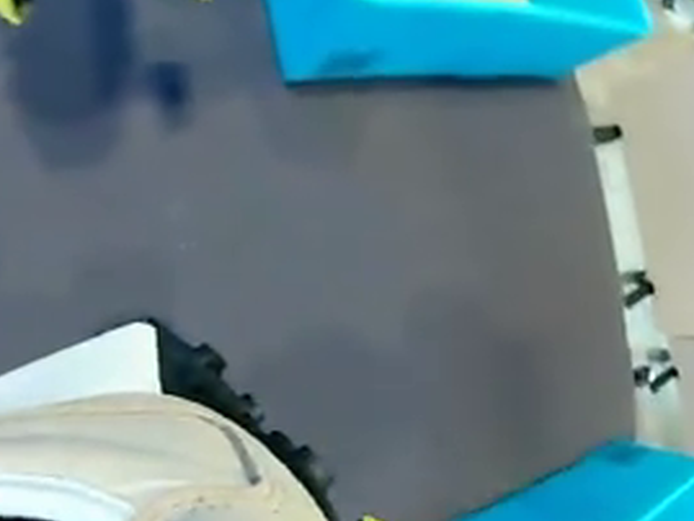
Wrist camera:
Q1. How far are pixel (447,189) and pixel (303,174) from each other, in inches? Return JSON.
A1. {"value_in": 5.2}

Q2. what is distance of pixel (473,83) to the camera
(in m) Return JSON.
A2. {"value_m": 0.492}

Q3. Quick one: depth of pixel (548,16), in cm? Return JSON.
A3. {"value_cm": 35.7}

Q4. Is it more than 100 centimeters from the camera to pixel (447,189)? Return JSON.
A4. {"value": false}

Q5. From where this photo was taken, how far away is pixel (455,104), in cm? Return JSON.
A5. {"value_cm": 48.1}

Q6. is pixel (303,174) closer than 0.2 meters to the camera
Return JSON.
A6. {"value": false}

